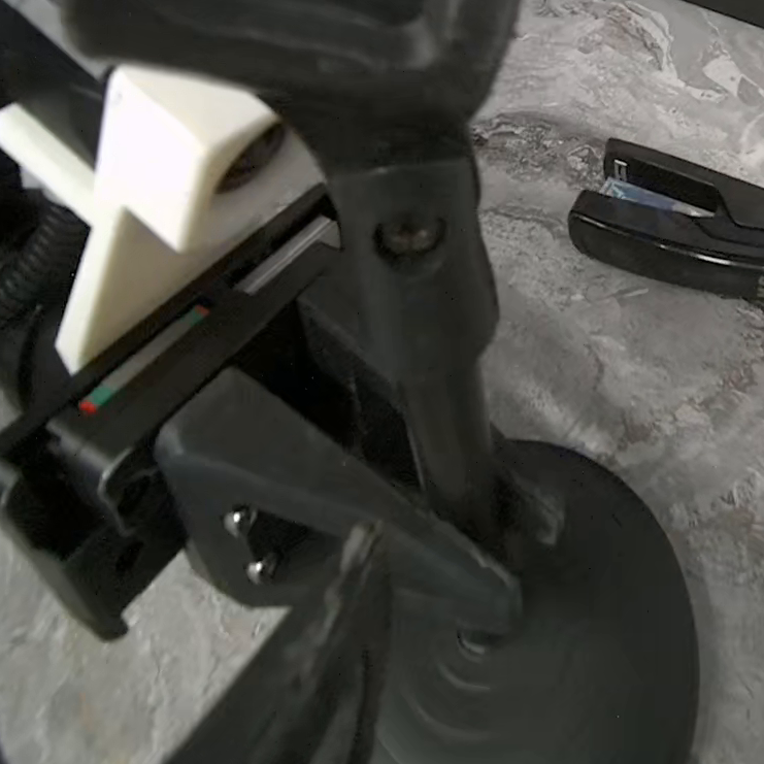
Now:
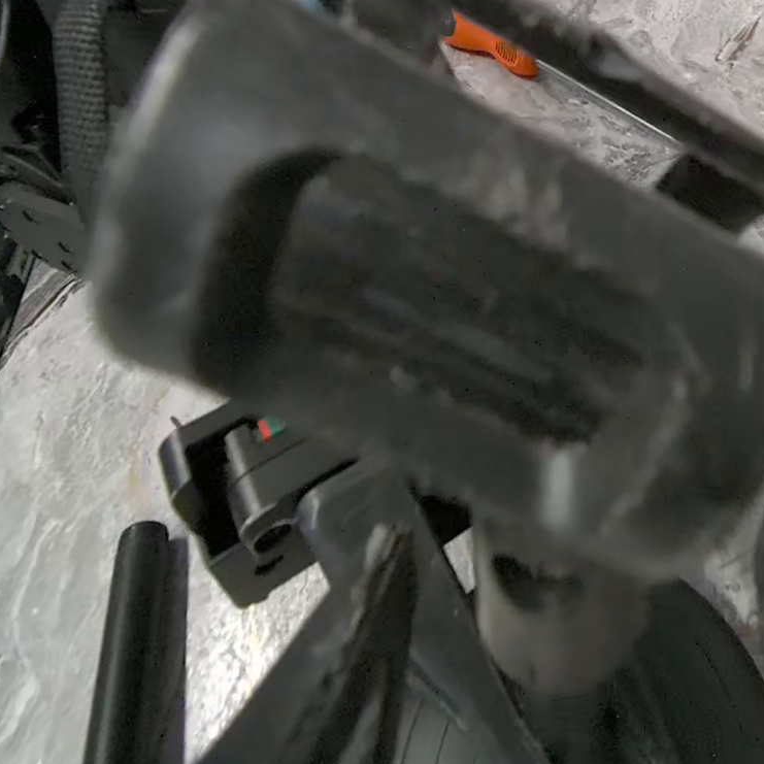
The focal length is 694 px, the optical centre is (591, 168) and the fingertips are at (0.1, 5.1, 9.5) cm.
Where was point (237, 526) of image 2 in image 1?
[90, 494]
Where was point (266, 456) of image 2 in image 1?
[102, 420]
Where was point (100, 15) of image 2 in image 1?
out of view
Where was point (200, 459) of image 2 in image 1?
[24, 454]
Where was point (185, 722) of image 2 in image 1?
out of view
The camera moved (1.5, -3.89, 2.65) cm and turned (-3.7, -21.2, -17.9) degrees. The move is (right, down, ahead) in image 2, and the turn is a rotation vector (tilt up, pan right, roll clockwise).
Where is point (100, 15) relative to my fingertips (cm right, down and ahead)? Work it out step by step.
Same point in image 1: out of view, so can't triangulate
Depth by eye ≈ 16.0 cm
Right of the camera ≈ -11.3 cm
Down from the camera ≈ -3.3 cm
From the fingertips = (right, down, depth) − fingertips = (-11.3, -3.3, 16.0) − (0.1, 5.1, 9.5) = (-11.4, -8.4, 6.5) cm
Between the fingers? no
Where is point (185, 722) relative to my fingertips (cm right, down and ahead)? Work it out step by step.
Same point in image 1: out of view, so can't triangulate
Depth by eye ≈ 21.3 cm
Right of the camera ≈ -12.5 cm
Down from the camera ≈ 15.9 cm
From the fingertips = (right, down, depth) − fingertips = (-12.5, 15.9, 21.3) − (0.1, 5.1, 9.5) = (-12.6, 10.8, 11.8) cm
Between the fingers? no
